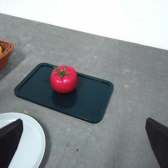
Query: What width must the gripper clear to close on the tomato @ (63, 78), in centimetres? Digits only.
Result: 7.5
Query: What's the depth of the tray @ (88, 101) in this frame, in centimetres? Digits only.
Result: 47.8
